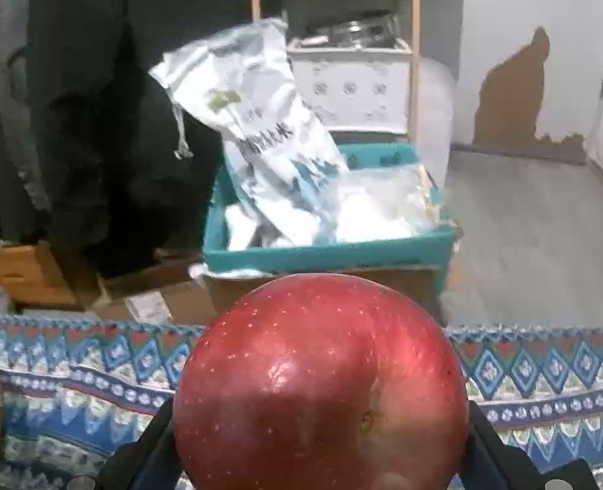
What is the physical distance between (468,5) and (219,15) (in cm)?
107.0

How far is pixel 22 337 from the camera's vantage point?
0.396 metres

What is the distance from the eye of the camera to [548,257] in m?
1.026

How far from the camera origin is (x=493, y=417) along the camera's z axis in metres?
0.301

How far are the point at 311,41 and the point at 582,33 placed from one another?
1.237 meters

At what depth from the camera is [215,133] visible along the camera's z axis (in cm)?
64.1

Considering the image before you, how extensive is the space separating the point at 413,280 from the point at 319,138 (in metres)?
0.278

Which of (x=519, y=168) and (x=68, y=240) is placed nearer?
(x=68, y=240)

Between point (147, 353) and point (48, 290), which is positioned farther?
point (48, 290)

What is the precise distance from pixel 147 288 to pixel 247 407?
0.794m

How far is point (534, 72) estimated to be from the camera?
132.0 cm

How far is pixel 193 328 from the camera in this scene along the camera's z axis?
38.8cm

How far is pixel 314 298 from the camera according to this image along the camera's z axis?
9.2 cm

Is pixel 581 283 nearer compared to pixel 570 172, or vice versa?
pixel 581 283

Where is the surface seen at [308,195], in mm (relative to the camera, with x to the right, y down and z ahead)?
(9, -72, 583)

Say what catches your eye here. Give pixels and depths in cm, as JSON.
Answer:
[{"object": "apple", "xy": [319, 411], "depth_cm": 7.7}]

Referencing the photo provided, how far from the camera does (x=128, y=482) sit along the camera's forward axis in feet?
0.231

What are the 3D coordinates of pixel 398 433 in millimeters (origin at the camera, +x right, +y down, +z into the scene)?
(21, 40, 79)
